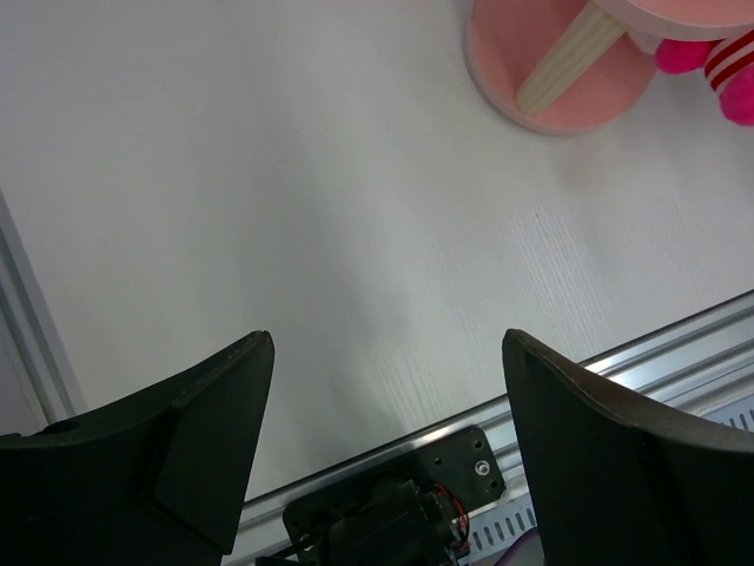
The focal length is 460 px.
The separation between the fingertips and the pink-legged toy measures 13in.
